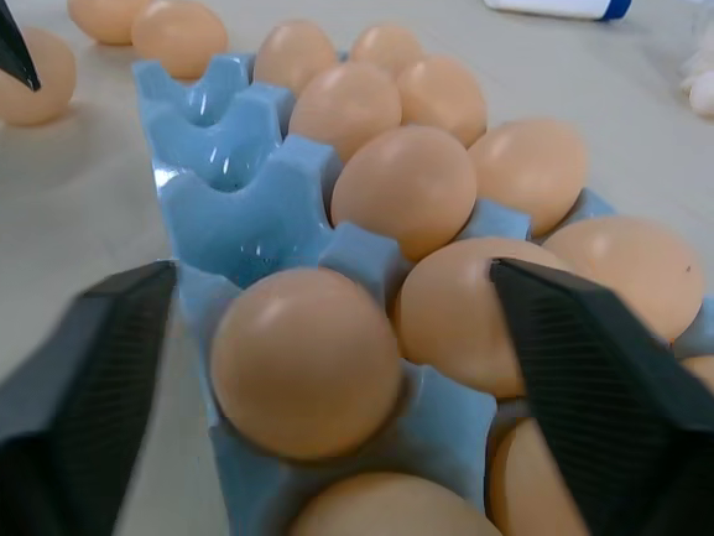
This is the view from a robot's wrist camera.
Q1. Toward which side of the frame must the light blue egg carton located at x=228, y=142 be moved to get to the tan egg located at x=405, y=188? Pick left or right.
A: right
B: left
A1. A

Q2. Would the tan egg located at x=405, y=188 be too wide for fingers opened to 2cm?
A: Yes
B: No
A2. A

